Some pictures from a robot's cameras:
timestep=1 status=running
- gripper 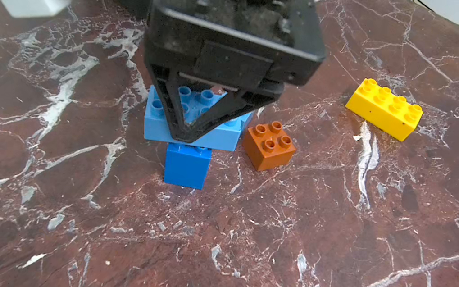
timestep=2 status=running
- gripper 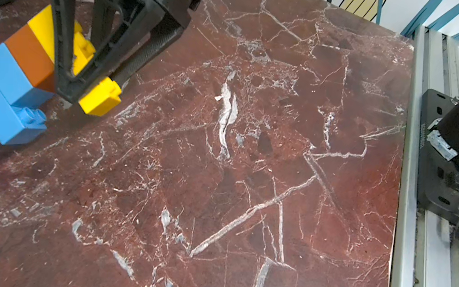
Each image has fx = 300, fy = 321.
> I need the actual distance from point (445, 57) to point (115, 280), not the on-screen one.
23.0in.
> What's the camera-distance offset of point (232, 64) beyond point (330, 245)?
4.9in.
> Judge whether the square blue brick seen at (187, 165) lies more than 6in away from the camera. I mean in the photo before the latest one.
Yep.
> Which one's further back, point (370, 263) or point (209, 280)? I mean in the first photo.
Point (370, 263).
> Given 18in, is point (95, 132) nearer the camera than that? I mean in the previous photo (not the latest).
Yep.
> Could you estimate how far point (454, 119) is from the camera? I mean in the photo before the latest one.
15.0in.
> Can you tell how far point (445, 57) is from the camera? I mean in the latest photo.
21.5in.
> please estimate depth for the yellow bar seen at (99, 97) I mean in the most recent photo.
7.8in.
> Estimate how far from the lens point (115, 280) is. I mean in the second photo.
7.2in.
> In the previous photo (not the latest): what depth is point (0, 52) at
11.0in.
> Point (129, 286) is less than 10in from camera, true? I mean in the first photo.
Yep.
